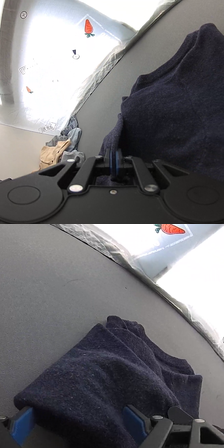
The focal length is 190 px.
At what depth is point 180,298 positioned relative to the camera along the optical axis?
21.10 inches

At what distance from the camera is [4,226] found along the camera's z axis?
317 millimetres

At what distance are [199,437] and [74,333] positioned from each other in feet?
0.79

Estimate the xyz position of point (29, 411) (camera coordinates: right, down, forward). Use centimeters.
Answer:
(-5.5, 5.0, 11.5)

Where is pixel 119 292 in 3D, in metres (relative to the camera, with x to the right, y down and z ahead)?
(0.017, -0.094, 0.413)

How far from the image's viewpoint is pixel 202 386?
467 millimetres

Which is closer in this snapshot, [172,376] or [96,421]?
[96,421]

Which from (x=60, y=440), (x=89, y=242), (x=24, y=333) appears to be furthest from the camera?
(x=89, y=242)

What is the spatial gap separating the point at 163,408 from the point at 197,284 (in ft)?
1.33

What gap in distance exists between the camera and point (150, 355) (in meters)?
0.29

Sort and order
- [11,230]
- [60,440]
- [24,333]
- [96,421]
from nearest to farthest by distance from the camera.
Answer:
[96,421] → [60,440] → [24,333] → [11,230]

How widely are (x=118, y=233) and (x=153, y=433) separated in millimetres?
471

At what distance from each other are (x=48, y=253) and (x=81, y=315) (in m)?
0.15

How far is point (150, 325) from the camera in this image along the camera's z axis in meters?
0.42

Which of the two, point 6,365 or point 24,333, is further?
point 24,333

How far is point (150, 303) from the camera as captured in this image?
47.2 centimetres

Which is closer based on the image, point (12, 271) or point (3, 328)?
point (3, 328)

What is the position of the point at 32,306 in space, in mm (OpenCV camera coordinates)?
(-115, -46, 265)

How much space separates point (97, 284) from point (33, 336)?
7.45 inches

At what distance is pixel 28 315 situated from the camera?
10.00 inches

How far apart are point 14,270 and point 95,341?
18.6 cm

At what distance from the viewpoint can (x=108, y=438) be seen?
14.8 cm

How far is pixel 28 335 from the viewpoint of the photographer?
0.790 ft
